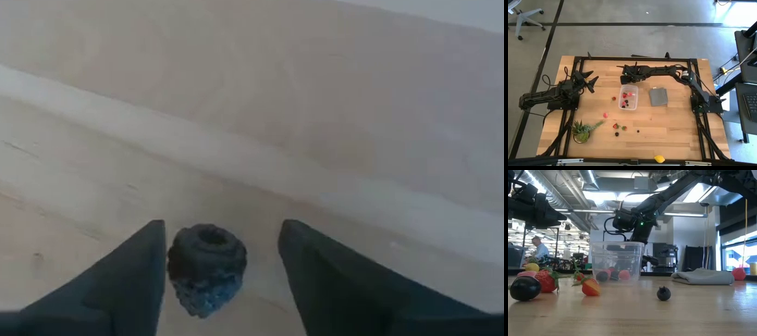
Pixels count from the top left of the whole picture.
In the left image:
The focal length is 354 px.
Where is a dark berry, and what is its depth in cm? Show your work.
Position in the image: (205, 268)
Opposite edges: (207, 224), (207, 317)
Size in pixels = 317 − 224 = 93 px
True size ≈ 2.4 cm
Depth = focal length × true size / size in pixels = 354 × 2.4 / 93 = 9.1 cm
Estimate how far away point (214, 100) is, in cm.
9.5
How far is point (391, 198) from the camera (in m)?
0.09
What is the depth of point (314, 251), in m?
0.08
